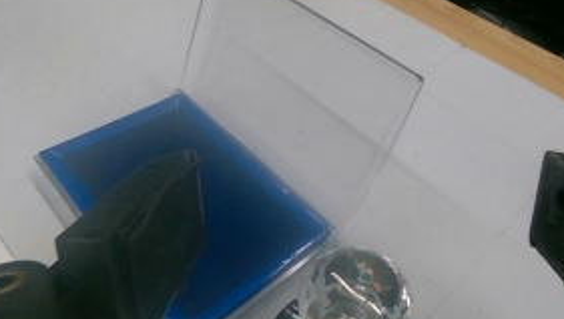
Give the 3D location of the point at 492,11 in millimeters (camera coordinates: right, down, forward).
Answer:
(922, -651, 1812)

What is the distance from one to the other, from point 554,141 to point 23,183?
32.6cm

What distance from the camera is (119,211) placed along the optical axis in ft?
0.238

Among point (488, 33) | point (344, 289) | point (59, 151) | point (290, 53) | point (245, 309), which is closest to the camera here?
point (344, 289)

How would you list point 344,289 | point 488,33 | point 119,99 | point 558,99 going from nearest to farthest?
point 344,289 < point 119,99 < point 558,99 < point 488,33

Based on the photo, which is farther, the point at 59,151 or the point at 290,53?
the point at 59,151

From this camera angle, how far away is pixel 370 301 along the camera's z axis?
0.404ft

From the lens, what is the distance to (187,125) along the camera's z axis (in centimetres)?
25.7

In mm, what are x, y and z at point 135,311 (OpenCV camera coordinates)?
(-22, 24, 71)

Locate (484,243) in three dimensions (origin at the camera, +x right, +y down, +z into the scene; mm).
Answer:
(109, 46, 224)

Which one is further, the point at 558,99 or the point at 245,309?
the point at 558,99

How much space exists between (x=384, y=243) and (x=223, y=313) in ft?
0.292

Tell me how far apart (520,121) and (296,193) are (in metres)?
0.185

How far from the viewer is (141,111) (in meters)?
0.261

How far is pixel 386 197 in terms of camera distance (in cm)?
24.3

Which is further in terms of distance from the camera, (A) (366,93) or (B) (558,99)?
(B) (558,99)

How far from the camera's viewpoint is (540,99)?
315 mm

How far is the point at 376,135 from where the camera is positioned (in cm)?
19.3

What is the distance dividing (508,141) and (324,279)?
21.2 cm

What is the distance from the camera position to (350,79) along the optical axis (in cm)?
19.6

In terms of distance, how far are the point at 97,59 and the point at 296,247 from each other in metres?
0.211

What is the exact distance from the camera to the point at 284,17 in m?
0.215

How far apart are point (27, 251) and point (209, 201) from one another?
0.279 feet
